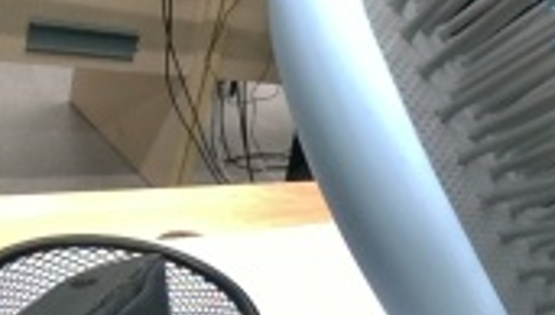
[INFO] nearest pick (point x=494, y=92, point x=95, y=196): point x=494, y=92
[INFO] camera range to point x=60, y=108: 2126 millimetres
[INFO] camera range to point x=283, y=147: 1928 millimetres
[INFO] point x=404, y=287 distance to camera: 89 millimetres
